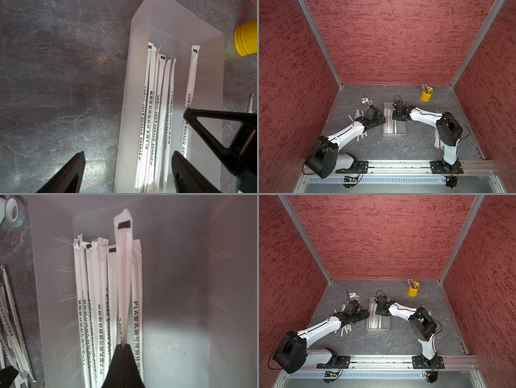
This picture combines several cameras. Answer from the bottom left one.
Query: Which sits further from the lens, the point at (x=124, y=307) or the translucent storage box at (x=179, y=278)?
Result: the translucent storage box at (x=179, y=278)
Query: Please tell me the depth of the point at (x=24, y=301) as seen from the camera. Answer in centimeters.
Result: approximately 20.9 cm
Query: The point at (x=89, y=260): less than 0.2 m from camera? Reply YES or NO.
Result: YES
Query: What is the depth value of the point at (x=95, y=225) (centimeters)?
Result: approximately 14.1 cm
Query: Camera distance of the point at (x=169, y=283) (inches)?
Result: approximately 4.8 in
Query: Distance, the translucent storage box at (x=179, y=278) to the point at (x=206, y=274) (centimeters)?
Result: approximately 2.4 cm
